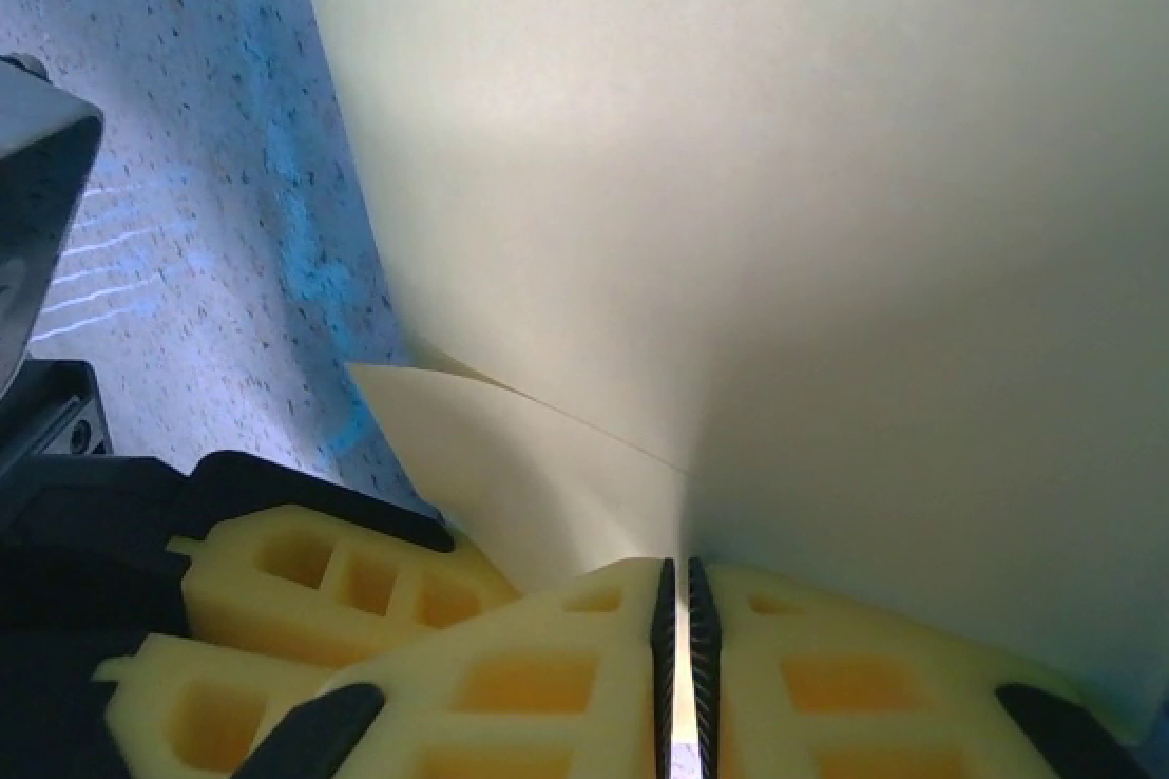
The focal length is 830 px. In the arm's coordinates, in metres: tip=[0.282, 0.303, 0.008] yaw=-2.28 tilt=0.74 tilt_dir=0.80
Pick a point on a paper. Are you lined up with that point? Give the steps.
Paper: pixel (861, 140)
Spot straight below the gripper: (697, 588)
Gap right in the image ≈ 0.017 m
Gap up in the image ≈ 0.055 m
Image right, in the arm's axes = (cos(yaw), sin(yaw)) = (cos(-2.28), sin(-2.28)) = (-0.651, -0.759)
Image up, in the arm's axes = (-sin(yaw), cos(yaw)) = (0.759, -0.651)
Move = gap right × image right + gap up × image up = 0.017 × (-0.651, -0.759) + 0.055 × (0.759, -0.651) = (0.031, -0.049) m
Goal = tip + move = (0.282, 0.303) + (0.031, -0.049) = (0.313, 0.254) m
Distance to move = √(0.031² + (-0.049)²) = 0.058 m
Lined up (within 0.02 m)? 0.058 ≥ 0.02, so no
